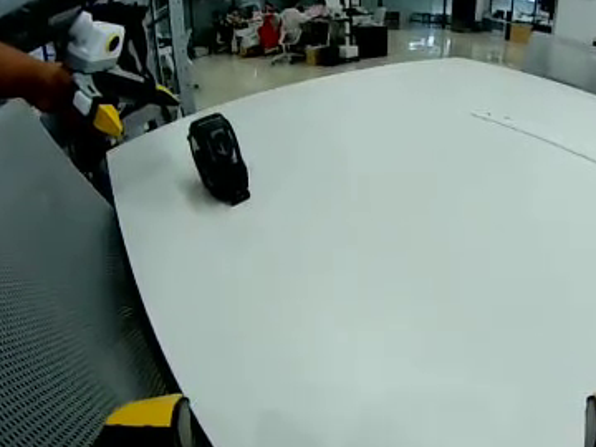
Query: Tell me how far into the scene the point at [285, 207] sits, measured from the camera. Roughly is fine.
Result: 37 cm
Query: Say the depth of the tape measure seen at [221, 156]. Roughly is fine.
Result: 37 cm
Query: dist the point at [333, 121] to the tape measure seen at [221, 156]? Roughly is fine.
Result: 26 cm
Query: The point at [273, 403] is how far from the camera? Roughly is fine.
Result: 19 cm
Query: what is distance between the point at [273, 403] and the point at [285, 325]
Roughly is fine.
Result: 6 cm
